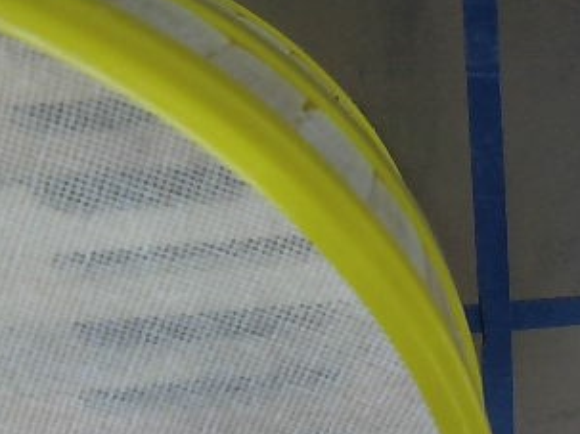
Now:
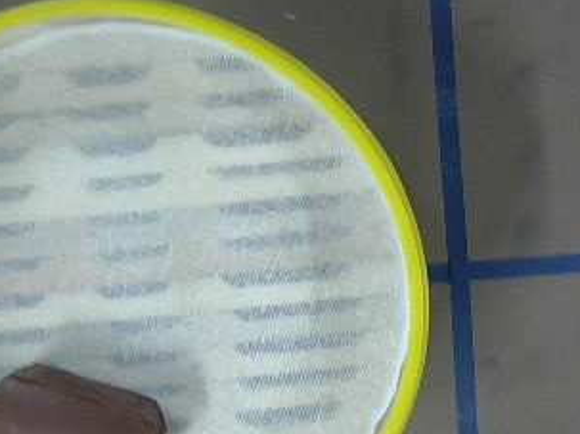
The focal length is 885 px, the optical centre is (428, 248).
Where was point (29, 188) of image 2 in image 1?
out of view
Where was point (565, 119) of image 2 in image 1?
out of view
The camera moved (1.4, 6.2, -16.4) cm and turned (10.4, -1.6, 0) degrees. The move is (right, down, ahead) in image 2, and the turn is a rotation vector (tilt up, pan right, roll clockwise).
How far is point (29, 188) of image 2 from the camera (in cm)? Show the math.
Match in image 1: out of view, so can't triangulate
Depth by eye ~ 35.0 cm
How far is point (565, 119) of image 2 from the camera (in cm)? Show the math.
Match in image 1: out of view, so can't triangulate
Depth by eye ~ 43.4 cm
